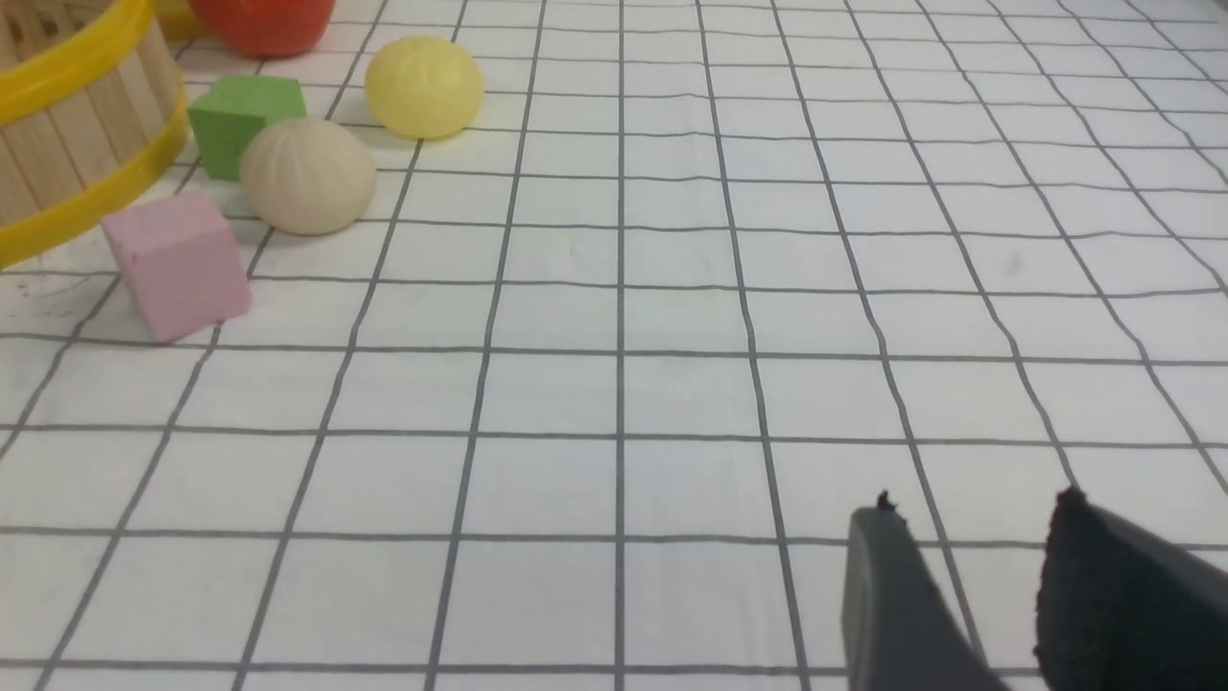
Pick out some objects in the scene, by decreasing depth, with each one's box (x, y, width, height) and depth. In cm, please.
yellow ball: [365, 36, 119, 103], 39.3 cm
green cube: [188, 75, 119, 105], 36.6 cm
yellow wooden basket: [0, 0, 189, 268], 34.4 cm
beige ball: [240, 118, 136, 118], 33.8 cm
pink cube: [102, 193, 150, 150], 29.6 cm

